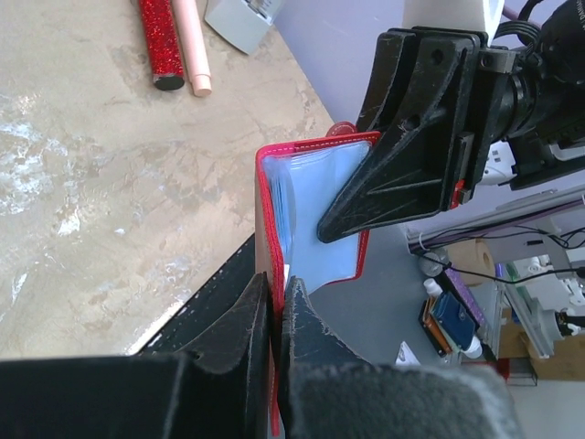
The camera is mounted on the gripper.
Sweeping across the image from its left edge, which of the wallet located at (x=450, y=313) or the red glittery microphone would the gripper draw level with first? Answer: the red glittery microphone
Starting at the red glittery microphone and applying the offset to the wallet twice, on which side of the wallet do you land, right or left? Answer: right
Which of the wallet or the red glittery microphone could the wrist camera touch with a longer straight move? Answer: the wallet
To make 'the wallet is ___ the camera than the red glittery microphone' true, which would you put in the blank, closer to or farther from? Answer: farther from
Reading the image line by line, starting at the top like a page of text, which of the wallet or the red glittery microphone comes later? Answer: the wallet
